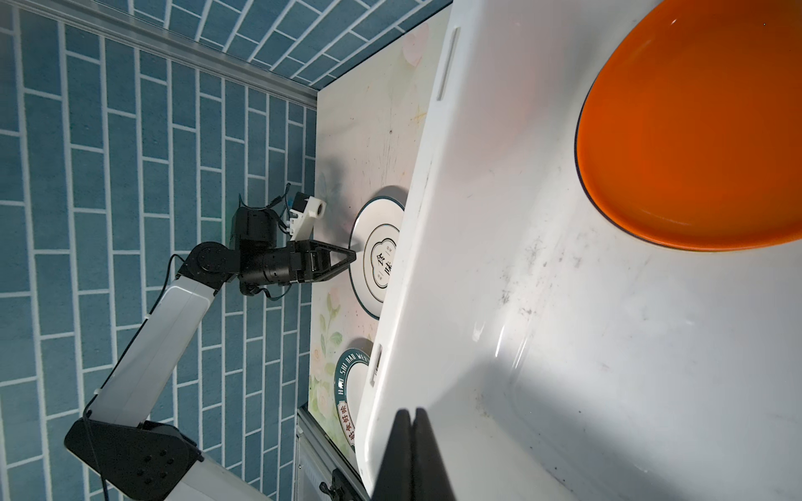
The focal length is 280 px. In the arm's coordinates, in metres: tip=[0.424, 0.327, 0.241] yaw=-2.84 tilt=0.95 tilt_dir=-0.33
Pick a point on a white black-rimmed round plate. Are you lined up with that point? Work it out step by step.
White black-rimmed round plate: at (377, 225)
Spot straight below the gripper: (596, 331)
Error right in the image: about -0.308 m
Error up in the image: about 0.120 m
Image right, in the arm's axes = (cos(yaw), sin(yaw)) = (cos(-2.84), sin(-2.84)) = (-0.955, -0.297)
Image up, in the arm's axes = (-sin(yaw), cos(yaw)) = (0.297, -0.955)
Move = error right * image right + error up * image up = -0.308 * (-0.955, -0.297) + 0.120 * (0.297, -0.955) = (0.330, -0.023) m
New position = tip + move = (0.424, 0.327) + (0.330, -0.023) = (0.754, 0.304) m
Distance to move = sqrt(0.330^2 + (-0.023)^2) = 0.331 m
Lined up (within 0.02 m)? 0.331 >= 0.02, so no
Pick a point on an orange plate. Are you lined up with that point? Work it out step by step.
Orange plate: at (689, 132)
Spot straight below the gripper: (596, 331)
Error right in the image: about 0.061 m
Error up in the image: about 0.131 m
Image right, in the arm's axes = (cos(yaw), sin(yaw)) = (cos(-2.84), sin(-2.84)) = (-0.955, -0.297)
Image up, in the arm's axes = (-sin(yaw), cos(yaw)) = (0.297, -0.955)
Move = error right * image right + error up * image up = 0.061 * (-0.955, -0.297) + 0.131 * (0.297, -0.955) = (-0.019, -0.143) m
New position = tip + move = (0.424, 0.327) + (-0.019, -0.143) = (0.405, 0.184) m
Distance to move = sqrt((-0.019)^2 + (-0.143)^2) = 0.144 m
Lined up (within 0.02 m)? 0.144 >= 0.02, so no
